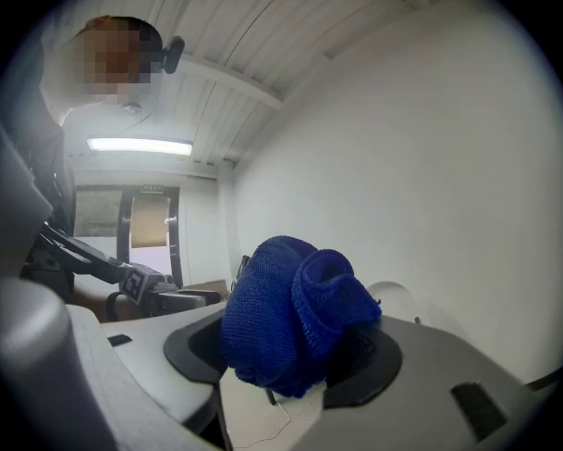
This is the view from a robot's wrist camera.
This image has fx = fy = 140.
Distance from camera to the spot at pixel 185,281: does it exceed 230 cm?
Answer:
No
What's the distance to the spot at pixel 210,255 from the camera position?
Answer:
189 cm
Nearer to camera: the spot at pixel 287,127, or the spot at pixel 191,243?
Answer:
The spot at pixel 287,127
